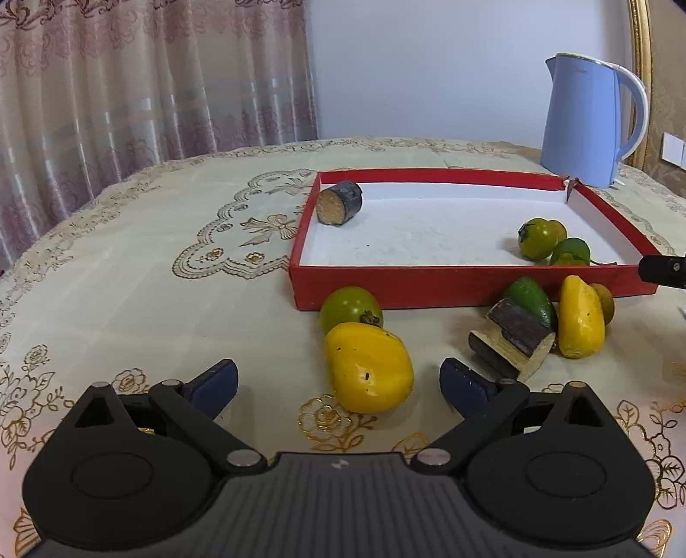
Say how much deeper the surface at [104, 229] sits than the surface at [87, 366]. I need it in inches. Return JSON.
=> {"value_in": 7.8}
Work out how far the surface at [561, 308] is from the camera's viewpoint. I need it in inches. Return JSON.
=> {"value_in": 5.9}
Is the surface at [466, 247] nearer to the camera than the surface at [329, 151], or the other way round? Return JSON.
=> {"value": "surface at [466, 247]"}
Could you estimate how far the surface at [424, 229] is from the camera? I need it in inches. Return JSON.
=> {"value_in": 11.1}
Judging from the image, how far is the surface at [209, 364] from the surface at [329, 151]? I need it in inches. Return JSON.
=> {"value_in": 18.1}
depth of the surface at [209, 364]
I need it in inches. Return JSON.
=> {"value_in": 6.6}
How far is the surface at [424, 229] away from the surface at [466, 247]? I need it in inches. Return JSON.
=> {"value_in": 1.7}
